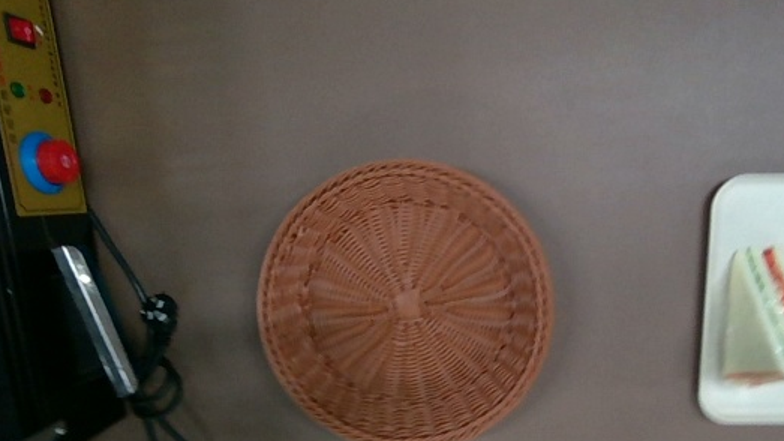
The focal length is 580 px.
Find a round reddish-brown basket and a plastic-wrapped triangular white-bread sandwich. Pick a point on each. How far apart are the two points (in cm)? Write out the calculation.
Round reddish-brown basket: pixel (405, 299), depth ~ 61.3 cm
Plastic-wrapped triangular white-bread sandwich: pixel (771, 345), depth ~ 53.3 cm
Gap across the image ~ 34.5 cm
Depth gap = 61.3 - 53.3 = 8.0 cm
Straight-line distance = sqrt(gap across the image**2 + depth gap**2) = sqrt(34.5**2 + 8.0**2) = 35.4 cm
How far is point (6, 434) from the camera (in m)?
0.519
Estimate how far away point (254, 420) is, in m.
0.658
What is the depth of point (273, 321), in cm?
58.5
